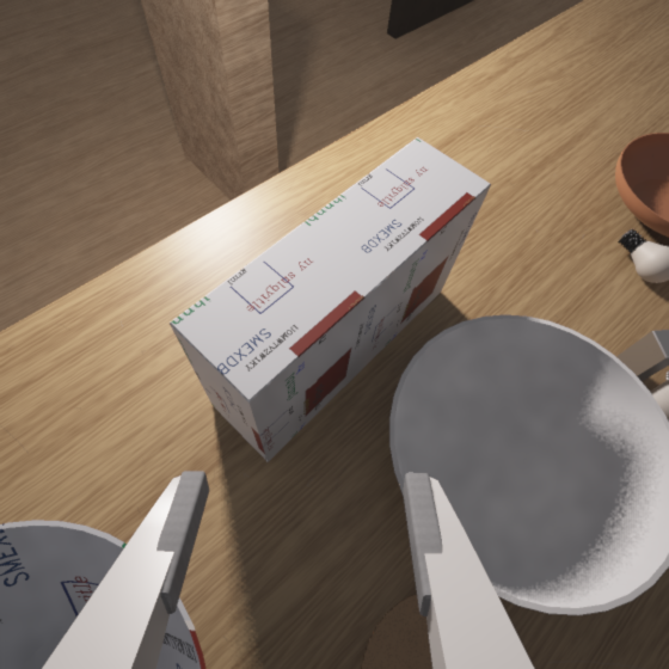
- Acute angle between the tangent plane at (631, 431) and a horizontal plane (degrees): 59
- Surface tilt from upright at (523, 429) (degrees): 90
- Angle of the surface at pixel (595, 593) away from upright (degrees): 21
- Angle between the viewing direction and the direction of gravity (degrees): 28
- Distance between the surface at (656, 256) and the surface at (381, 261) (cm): 27.9
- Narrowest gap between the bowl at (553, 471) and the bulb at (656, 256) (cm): 13.1
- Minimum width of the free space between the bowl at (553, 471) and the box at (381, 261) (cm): 2.9
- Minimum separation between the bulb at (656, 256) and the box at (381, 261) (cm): 17.0
